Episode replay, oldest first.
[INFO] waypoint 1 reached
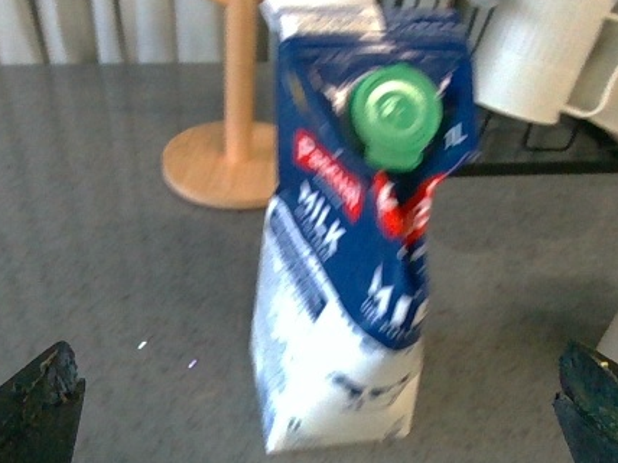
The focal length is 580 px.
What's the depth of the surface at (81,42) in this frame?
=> around 0.628 m
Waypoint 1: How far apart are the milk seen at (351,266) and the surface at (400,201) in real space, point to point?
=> around 0.035 m
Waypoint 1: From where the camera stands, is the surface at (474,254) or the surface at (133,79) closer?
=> the surface at (474,254)
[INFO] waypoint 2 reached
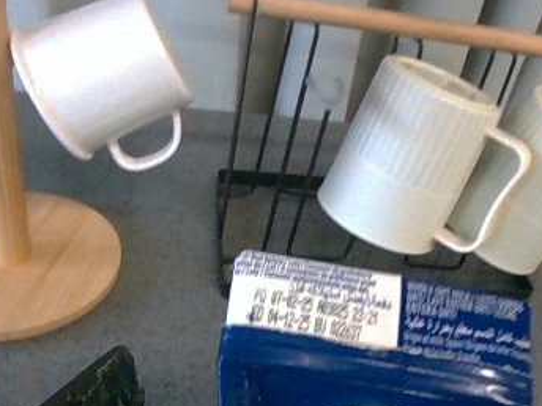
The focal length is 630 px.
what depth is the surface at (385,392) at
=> around 0.121 m
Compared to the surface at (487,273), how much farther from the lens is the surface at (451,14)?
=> around 0.096 m
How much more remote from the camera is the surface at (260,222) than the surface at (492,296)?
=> around 0.331 m
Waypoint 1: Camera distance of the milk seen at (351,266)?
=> around 0.213 m
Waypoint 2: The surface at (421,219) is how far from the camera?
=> around 0.357 m
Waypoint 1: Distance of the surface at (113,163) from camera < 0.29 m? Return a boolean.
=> false
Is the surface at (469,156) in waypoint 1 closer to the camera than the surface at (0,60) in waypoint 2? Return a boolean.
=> true
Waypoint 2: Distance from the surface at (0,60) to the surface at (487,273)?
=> around 0.344 m
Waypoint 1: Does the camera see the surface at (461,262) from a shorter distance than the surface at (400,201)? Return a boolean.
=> false
